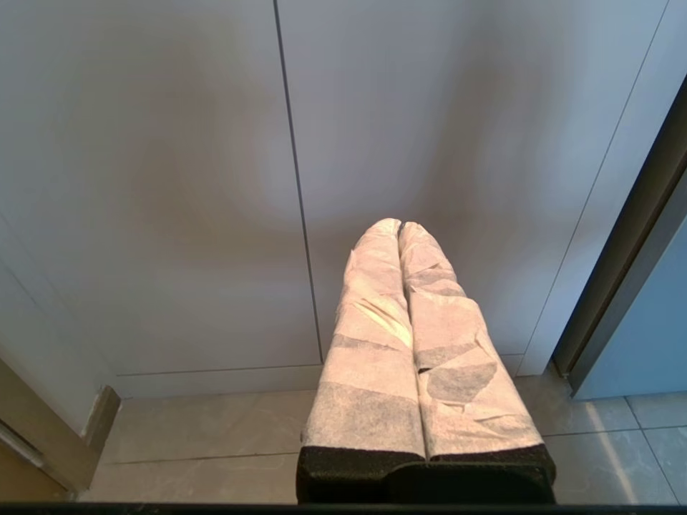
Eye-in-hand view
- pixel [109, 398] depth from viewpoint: 1085mm
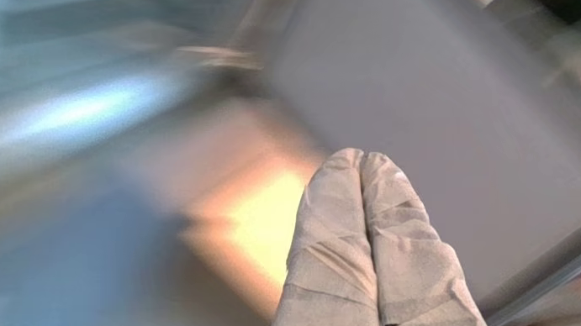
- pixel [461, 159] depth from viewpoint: 832mm
